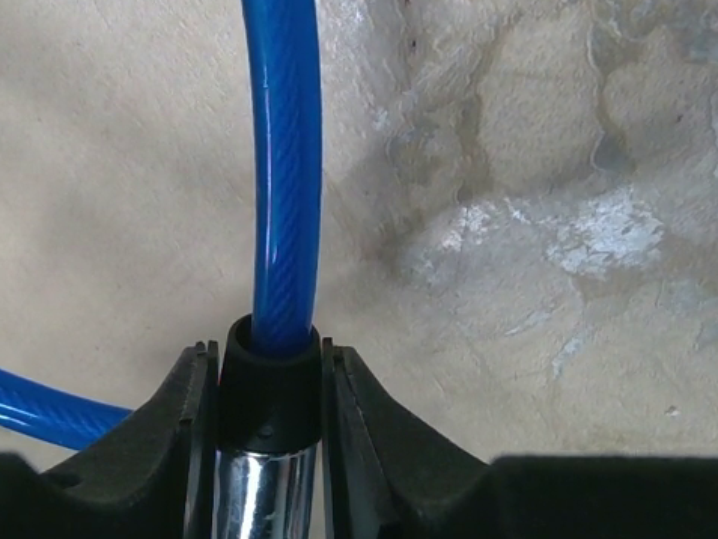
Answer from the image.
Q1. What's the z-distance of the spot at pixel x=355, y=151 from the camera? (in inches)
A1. 6.0 in

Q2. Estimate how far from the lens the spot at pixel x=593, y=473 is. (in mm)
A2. 36 mm

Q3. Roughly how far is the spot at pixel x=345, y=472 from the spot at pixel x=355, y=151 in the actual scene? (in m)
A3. 0.078 m

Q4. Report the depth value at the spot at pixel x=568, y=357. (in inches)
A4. 6.7 in

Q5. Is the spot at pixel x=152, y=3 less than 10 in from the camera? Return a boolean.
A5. true

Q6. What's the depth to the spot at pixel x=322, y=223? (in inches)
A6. 6.7 in

